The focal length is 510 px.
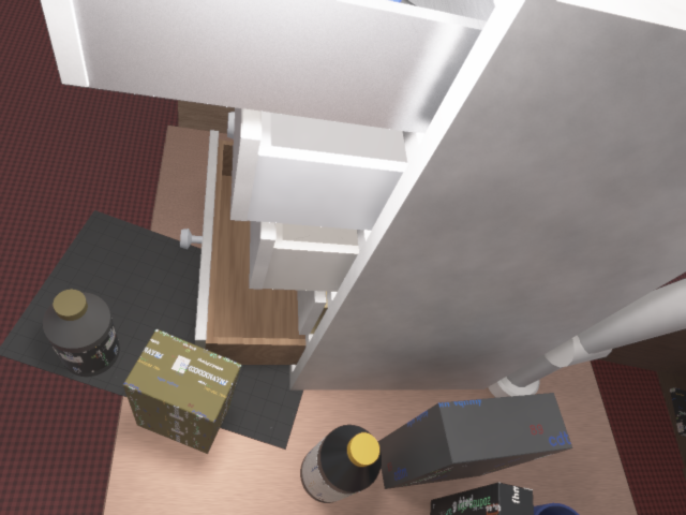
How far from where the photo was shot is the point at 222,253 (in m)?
0.73

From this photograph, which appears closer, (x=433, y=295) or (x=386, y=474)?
(x=433, y=295)

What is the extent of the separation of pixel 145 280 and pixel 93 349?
159 millimetres

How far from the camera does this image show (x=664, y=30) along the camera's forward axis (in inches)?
8.96

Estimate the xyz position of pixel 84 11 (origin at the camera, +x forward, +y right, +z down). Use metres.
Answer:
(0.229, -0.117, -0.111)

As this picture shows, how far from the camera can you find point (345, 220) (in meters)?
0.39

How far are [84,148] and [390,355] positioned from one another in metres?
1.69

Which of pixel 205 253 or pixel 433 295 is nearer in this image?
pixel 433 295

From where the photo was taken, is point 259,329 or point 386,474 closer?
point 386,474

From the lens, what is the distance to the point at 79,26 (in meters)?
0.23

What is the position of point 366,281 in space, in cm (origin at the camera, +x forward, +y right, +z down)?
(42.0, 1.9, 2.0)

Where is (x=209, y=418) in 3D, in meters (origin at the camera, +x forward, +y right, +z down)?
(0.476, -0.125, 0.151)

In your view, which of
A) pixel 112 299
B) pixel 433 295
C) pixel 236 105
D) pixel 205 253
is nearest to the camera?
pixel 236 105

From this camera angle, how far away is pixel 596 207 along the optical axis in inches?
13.76

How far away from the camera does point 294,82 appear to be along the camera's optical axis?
27.3 cm

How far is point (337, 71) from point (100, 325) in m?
0.42

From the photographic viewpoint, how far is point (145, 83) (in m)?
0.27

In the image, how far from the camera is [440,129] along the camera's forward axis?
0.28m

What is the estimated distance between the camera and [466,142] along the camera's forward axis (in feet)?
0.92

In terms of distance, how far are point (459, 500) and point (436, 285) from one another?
299 mm

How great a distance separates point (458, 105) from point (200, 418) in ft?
1.23

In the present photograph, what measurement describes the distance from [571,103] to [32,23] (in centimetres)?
246.4

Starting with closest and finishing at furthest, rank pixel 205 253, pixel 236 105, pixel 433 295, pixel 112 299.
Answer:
pixel 236 105
pixel 433 295
pixel 205 253
pixel 112 299
